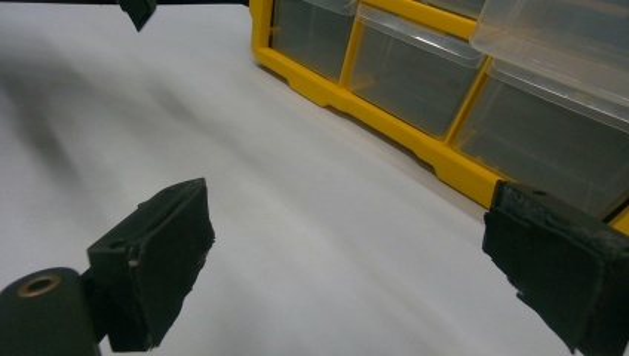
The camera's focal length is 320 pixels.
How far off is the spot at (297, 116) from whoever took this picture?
Around 0.320m.

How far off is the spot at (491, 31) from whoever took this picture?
Around 0.159m.

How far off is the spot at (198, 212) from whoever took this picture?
Around 0.087m.

